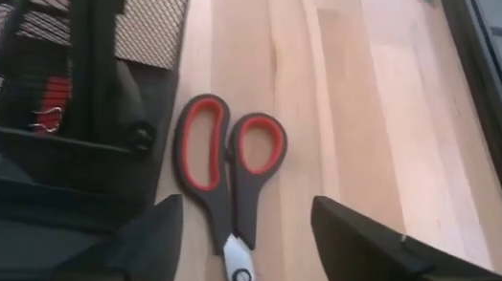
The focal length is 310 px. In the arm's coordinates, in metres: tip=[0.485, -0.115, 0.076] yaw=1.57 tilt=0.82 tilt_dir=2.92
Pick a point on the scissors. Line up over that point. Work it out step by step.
Scissors: pixel (232, 228)
Going straight down, the gripper lands at: (205, 254)
Gap right in the picture ~ 0.015 m
Gap up in the picture ~ 0.014 m
Picture right, in the arm's axes = (cos(yaw), sin(yaw)) = (cos(1.57), sin(1.57)) = (0.001, 1.000)
Picture up, in the arm's axes = (-sin(yaw), cos(yaw)) = (-1.000, 0.001)
Move = gap right * picture right + gap up * picture up = 0.015 * (0.001, 1.000) + 0.014 * (-1.000, 0.001) = (-0.014, 0.015) m
Target = tip + move = (0.485, -0.115) + (-0.014, 0.015) = (0.471, -0.100) m
Length of the move = sqrt((-0.014)**2 + 0.015**2) = 0.021 m
Already lined up (within 0.02 m)? 0.021 >= 0.02, so no
